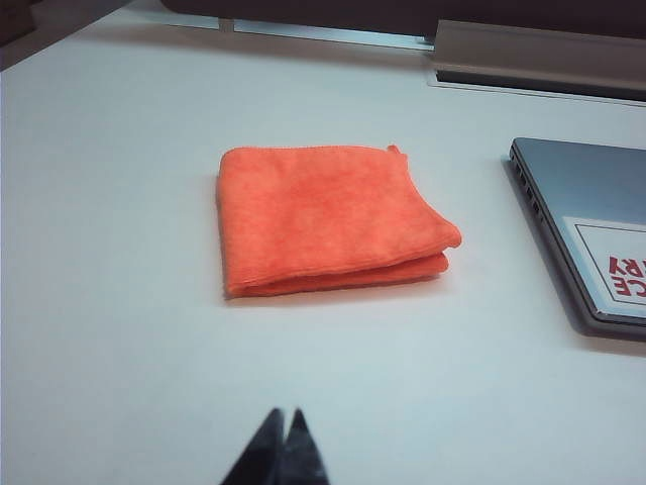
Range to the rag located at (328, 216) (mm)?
316 mm

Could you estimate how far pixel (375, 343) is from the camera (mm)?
260 mm

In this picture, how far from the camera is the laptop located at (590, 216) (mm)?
338 mm

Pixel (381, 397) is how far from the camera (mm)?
233 mm

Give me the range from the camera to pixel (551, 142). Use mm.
430 mm

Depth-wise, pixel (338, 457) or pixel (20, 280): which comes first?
pixel (338, 457)

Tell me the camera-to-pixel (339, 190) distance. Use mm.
341 mm

